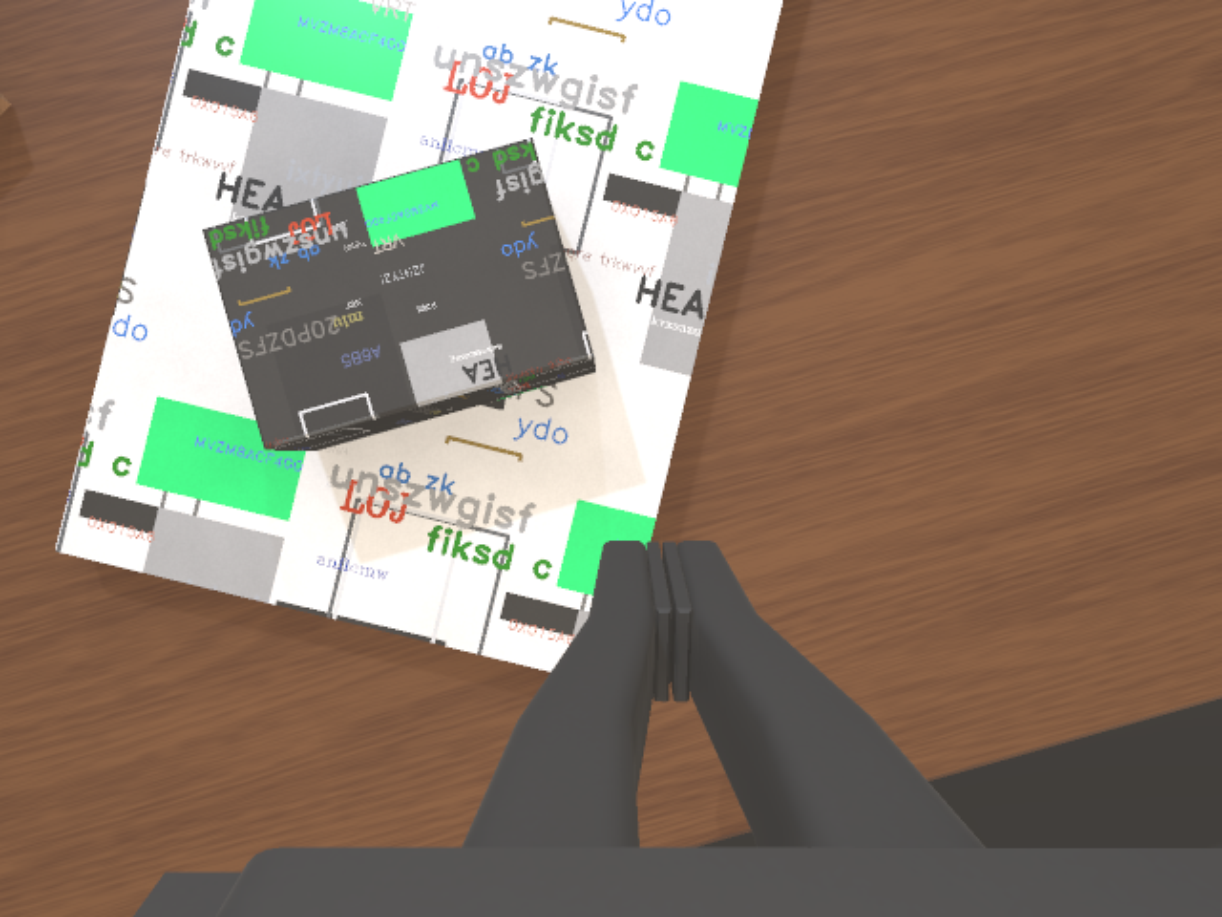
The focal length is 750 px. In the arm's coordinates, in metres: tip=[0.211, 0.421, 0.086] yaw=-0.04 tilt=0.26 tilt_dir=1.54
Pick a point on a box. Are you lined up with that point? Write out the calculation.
Box: at (400, 300)
Going straight down, the gripper lands at: (643, 544)
Offset right in the picture ~ -0.055 m
Offset up in the picture ~ 0.056 m
Picture right, in the arm's axes = (cos(yaw), sin(yaw)) = (cos(-0.04), sin(-0.04)) = (0.999, -0.040)
Picture up, in the arm's axes = (-sin(yaw), cos(yaw)) = (0.040, 0.999)
Move = offset right * picture right + offset up * picture up = -0.055 * (0.999, -0.040) + 0.056 * (0.040, 0.999) = (-0.053, 0.058) m
New position = tip + move = (0.211, 0.421) + (-0.053, 0.058) = (0.158, 0.479) m
Length of the move = sqrt((-0.053)**2 + 0.058**2) = 0.079 m
Lined up (within 0.02 m)? 0.079 >= 0.02, so no
